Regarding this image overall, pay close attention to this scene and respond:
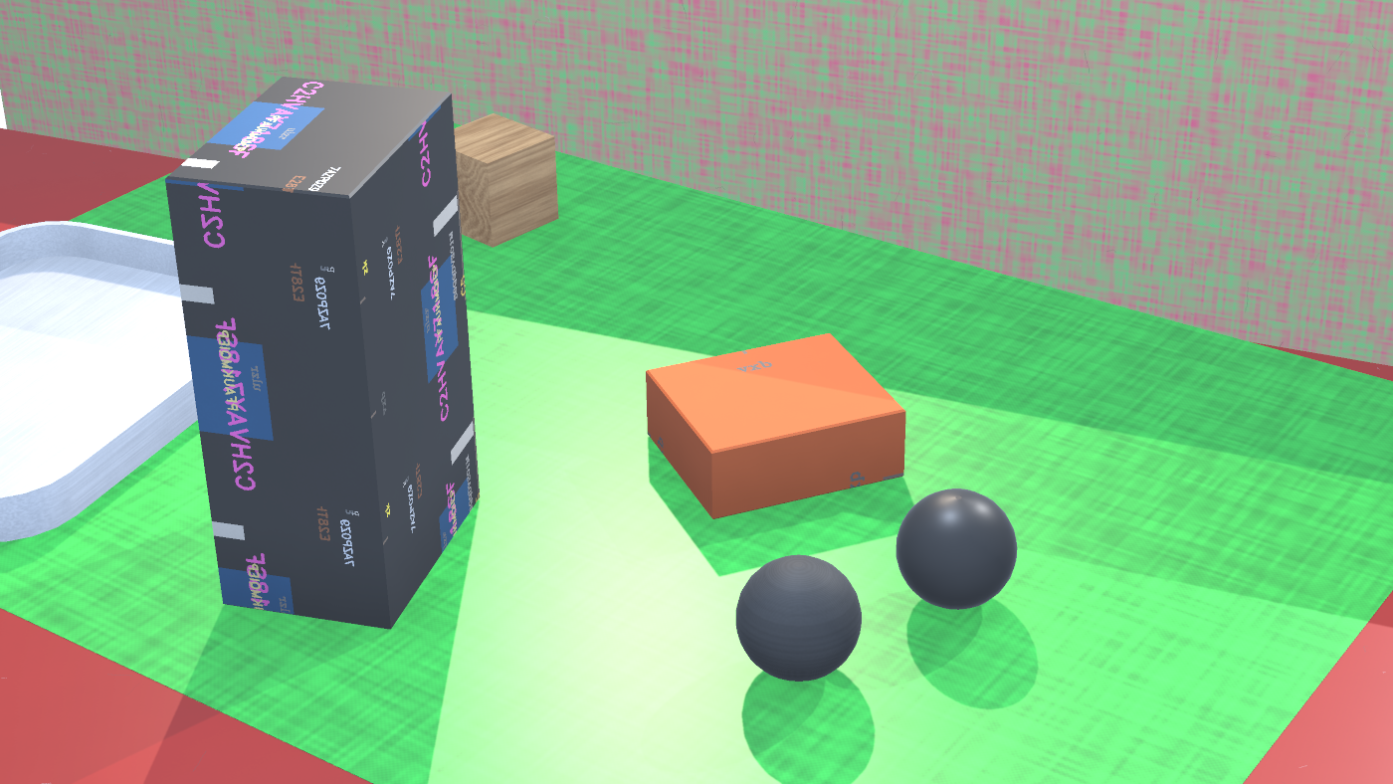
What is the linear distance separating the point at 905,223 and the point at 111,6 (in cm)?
57.3

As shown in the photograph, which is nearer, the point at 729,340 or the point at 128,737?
the point at 128,737

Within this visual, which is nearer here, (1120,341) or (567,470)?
(567,470)

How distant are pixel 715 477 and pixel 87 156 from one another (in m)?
0.479

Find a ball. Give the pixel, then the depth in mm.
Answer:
(956, 548), 813 mm

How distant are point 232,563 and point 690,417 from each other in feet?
0.598

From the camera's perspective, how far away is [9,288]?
1069 mm

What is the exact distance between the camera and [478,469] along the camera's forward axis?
0.929 m

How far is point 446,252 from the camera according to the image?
84.2 centimetres

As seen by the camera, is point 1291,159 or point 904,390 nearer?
point 904,390

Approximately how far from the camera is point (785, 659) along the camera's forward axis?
2.565ft

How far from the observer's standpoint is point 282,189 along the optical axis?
2.484ft

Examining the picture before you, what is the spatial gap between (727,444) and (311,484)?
162 millimetres

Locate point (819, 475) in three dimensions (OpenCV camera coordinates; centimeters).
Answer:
(4.7, 3.2, 90.3)

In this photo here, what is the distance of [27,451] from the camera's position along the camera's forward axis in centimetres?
94.1

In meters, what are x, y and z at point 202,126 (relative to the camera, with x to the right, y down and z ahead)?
(-0.339, -0.182, 1.615)

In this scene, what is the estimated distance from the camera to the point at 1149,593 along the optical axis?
0.847 metres

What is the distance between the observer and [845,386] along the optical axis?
0.921 metres
